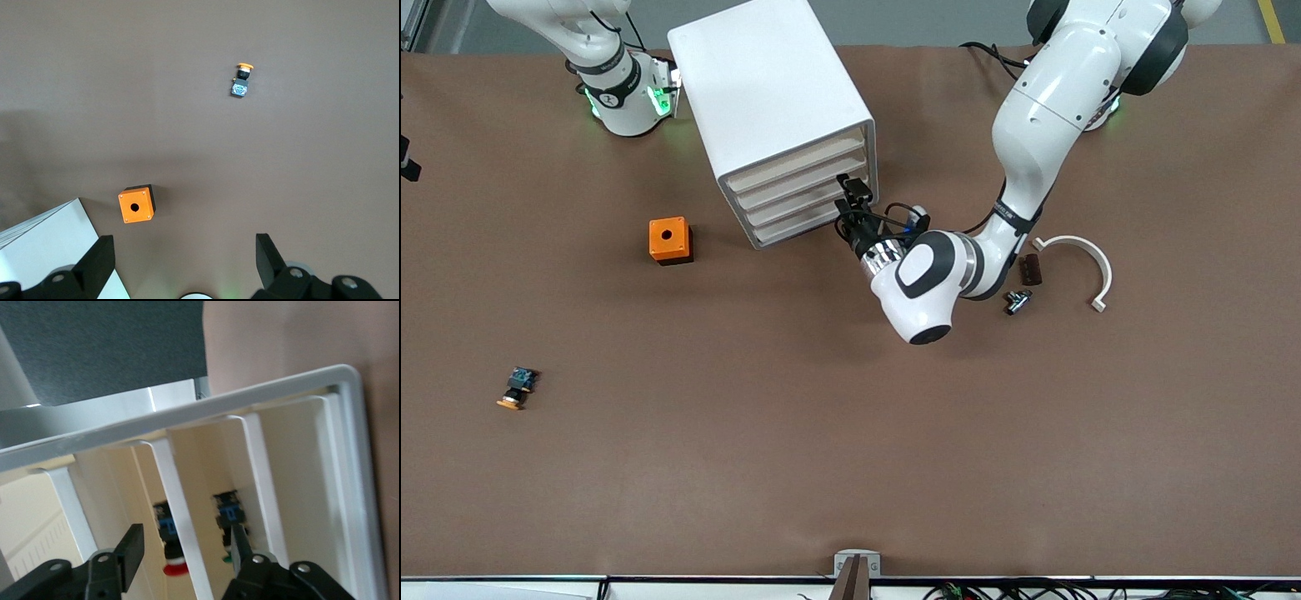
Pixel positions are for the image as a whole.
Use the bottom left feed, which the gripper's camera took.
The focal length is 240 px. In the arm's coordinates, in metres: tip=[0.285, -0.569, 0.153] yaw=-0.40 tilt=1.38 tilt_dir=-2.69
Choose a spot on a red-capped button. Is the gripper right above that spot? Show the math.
Red-capped button: pixel (169, 541)
Where the gripper would land: (364, 487)
Gap right in the picture ≈ -0.038 m
Gap up in the picture ≈ -0.098 m
Picture right, in the arm's axes = (cos(yaw), sin(yaw)) = (cos(-0.40), sin(-0.40)) = (0.921, -0.389)
Picture up, in the arm's axes = (-sin(yaw), cos(yaw)) = (0.389, 0.921)
Move = gap right * picture right + gap up * picture up = -0.038 * (0.921, -0.389) + (-0.098) * (0.389, 0.921) = (-0.073, -0.075) m
Target = tip + move = (0.285, -0.569) + (-0.073, -0.075) = (0.212, -0.644) m
Length of the move = sqrt((-0.073)^2 + (-0.075)^2) = 0.105 m
Lined up (within 0.02 m)? 0.105 >= 0.02, so no
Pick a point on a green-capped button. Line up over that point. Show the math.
Green-capped button: pixel (229, 518)
Where the gripper would land: (364, 487)
Gap right in the picture ≈ -0.044 m
Gap up in the picture ≈ -0.100 m
Picture right, in the arm's axes = (cos(yaw), sin(yaw)) = (cos(-0.40), sin(-0.40)) = (0.921, -0.389)
Picture up, in the arm's axes = (-sin(yaw), cos(yaw)) = (0.389, 0.921)
Move = gap right * picture right + gap up * picture up = -0.044 * (0.921, -0.389) + (-0.100) * (0.389, 0.921) = (-0.079, -0.075) m
Target = tip + move = (0.285, -0.569) + (-0.079, -0.075) = (0.206, -0.644) m
Length of the move = sqrt((-0.079)^2 + (-0.075)^2) = 0.109 m
Lined up before the move (within 0.02 m)? 0.109 >= 0.02, so no
